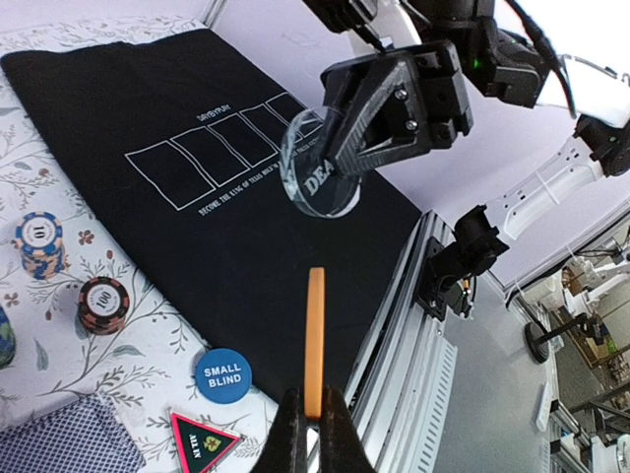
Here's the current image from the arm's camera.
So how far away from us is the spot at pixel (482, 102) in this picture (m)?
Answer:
0.592 m, roughly.
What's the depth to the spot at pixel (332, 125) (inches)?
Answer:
That's 7.1 in.
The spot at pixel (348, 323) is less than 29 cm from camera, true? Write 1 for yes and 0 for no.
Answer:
0
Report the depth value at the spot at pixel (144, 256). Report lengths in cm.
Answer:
I'd estimate 28.1 cm.
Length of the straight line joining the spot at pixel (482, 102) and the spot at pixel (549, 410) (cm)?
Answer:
68.4 cm or so.
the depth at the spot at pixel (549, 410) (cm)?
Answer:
Around 54.3 cm.
